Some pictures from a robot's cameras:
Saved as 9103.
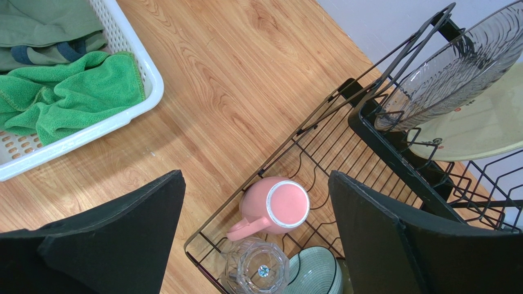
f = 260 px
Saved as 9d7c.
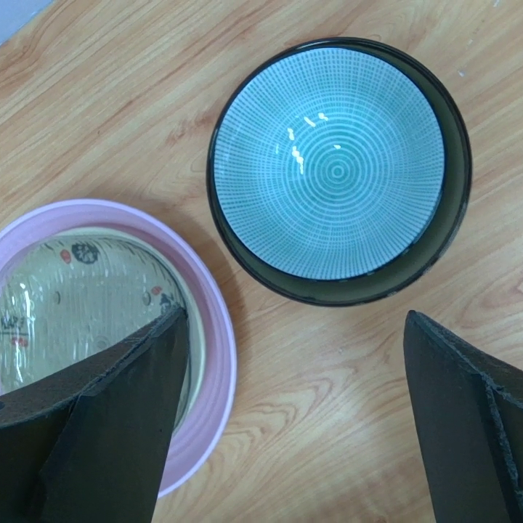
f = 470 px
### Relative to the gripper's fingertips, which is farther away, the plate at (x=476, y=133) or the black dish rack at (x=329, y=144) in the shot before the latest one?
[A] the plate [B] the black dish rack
B

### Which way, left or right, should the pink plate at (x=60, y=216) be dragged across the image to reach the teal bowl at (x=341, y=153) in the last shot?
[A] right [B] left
A

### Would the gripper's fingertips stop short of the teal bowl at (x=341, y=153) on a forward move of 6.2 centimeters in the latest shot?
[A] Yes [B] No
A

